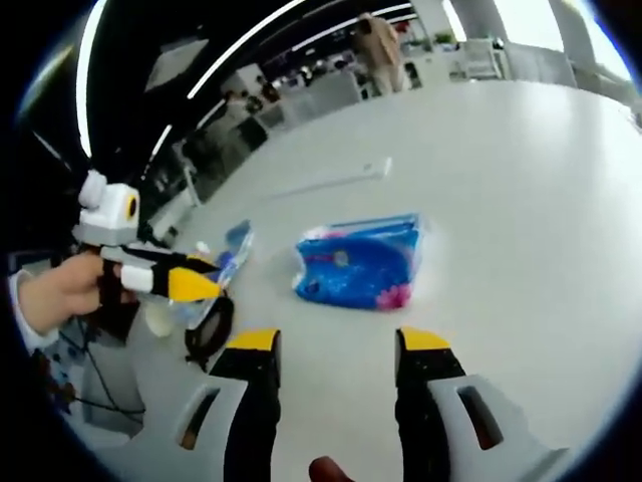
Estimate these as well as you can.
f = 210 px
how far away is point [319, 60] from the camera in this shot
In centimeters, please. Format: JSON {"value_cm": 256.3}
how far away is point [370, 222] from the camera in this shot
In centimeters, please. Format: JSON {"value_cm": 26.0}
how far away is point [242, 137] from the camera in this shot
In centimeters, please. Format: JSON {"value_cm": 329.4}
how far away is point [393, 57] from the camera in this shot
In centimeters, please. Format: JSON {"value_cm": 173.1}
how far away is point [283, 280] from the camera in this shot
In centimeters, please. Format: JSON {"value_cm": 26.2}
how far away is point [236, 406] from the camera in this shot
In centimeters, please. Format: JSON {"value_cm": 4.4}
